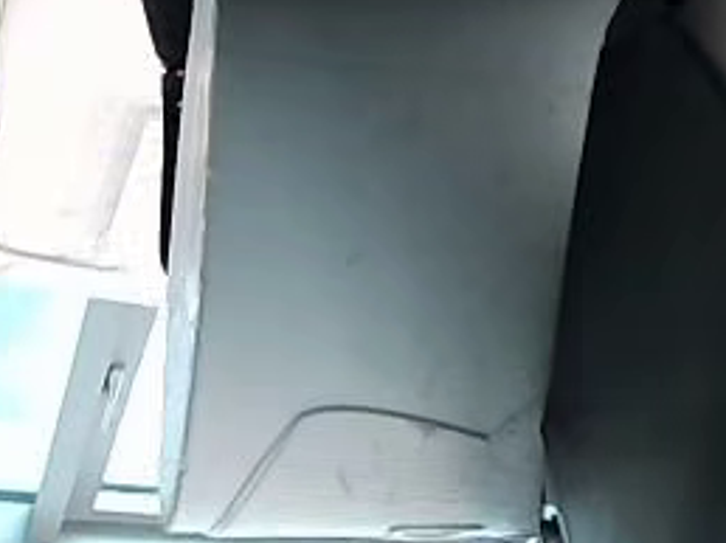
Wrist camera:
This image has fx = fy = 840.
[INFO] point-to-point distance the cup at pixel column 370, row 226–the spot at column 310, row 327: 0.4 inches
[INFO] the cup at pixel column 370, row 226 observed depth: 3.1 inches
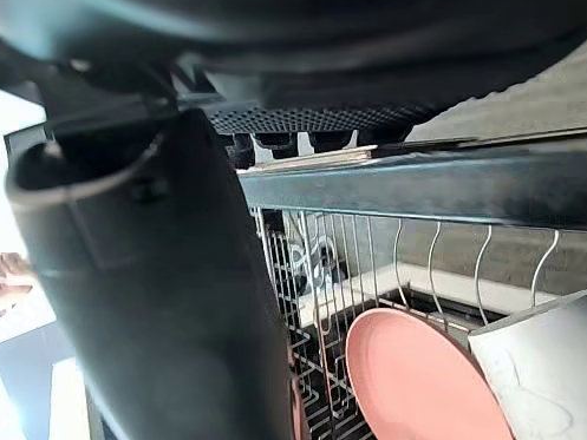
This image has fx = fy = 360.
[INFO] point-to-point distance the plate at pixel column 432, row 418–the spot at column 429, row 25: 16.5 inches
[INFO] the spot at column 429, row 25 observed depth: 1.7 inches
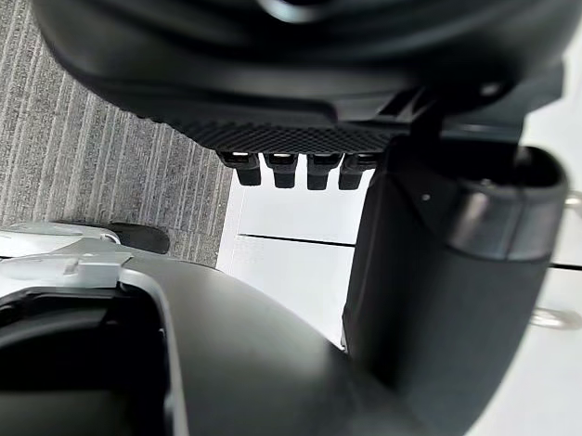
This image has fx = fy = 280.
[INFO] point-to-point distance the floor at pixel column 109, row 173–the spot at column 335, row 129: 22.9 inches
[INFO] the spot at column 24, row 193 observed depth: 19.0 inches
